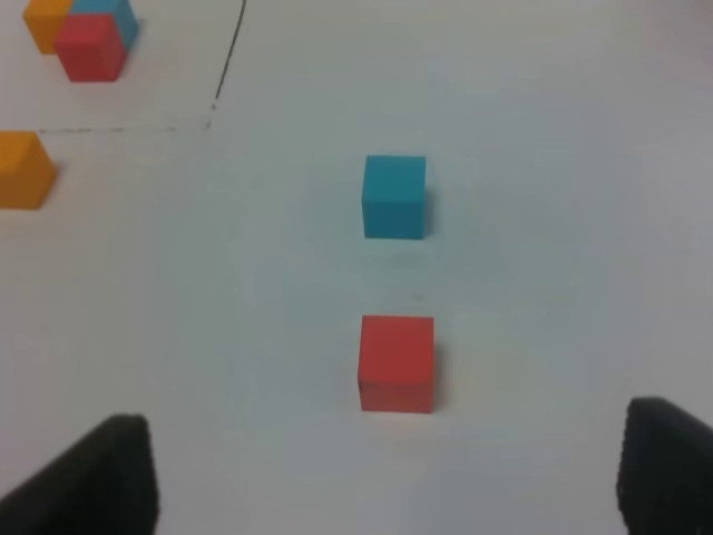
Estimate how much forward motion is left before the fingertips draw even with the red block at pixel (397, 353). In inches, please. 8.5
Estimate how much forward motion is left before the fingertips draw even with the orange block at pixel (28, 172). In inches, please. 14.7
Estimate how much forward motion is left before the fingertips draw even with the teal-blue cube at pixel (394, 178). In inches, please. 13.0
I need to line up with the orange block at pixel (28, 172). How far sideways in inches? Use signs: + is left. +9.2
Whether the red block at pixel (397, 353) is to the gripper's right. Return a boolean. true
